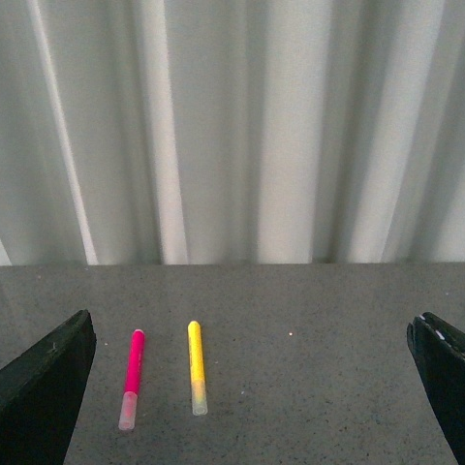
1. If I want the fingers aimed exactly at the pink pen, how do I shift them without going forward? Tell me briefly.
Go 100 mm to the left and 282 mm down.
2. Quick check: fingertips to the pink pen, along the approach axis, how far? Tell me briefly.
Around 221 mm forward.
